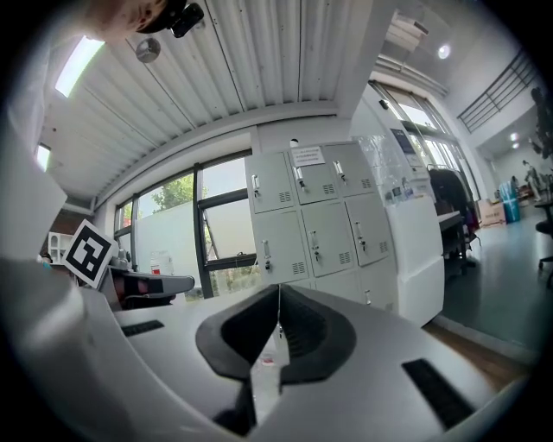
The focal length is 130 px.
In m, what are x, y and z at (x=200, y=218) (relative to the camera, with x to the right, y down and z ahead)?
(-1.076, -0.030, 1.651)

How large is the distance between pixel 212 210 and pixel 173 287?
1.770 metres

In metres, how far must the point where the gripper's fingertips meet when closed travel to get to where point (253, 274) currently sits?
1.606

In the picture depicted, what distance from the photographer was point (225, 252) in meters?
1.645

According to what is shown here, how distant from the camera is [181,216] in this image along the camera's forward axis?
1.736m

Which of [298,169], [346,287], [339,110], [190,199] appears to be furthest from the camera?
[190,199]

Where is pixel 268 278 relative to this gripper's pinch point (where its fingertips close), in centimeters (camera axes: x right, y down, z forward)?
(-5.5, 29.3, 64.0)

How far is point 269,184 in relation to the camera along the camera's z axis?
33.53 inches

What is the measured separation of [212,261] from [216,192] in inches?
36.96

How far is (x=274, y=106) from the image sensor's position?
1394 millimetres

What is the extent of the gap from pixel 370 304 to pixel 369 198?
2.309 feet

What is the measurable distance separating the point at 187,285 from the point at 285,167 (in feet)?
2.827

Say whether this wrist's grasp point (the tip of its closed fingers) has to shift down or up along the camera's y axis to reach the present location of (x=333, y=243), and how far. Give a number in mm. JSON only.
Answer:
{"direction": "down", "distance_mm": 81}

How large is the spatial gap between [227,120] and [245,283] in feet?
7.066

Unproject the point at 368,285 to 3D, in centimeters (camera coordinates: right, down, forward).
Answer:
(57.2, 41.0, 68.5)

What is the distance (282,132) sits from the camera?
1.457 m

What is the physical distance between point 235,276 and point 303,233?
124.8 centimetres

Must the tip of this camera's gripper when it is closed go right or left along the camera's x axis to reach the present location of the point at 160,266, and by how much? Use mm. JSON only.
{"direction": "left", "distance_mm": 1223}

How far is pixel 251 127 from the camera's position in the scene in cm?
148.0

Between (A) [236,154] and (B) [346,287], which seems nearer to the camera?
(B) [346,287]

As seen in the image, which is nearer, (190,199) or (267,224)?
(267,224)

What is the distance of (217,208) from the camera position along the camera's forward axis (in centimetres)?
171.8

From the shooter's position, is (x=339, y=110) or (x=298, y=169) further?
(x=339, y=110)

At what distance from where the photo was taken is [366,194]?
0.787 meters

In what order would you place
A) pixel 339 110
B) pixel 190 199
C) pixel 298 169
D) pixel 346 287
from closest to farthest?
pixel 346 287, pixel 298 169, pixel 339 110, pixel 190 199

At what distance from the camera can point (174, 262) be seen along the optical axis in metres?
1.641

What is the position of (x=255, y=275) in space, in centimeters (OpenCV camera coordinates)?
(-29.2, 68.8, 155.0)
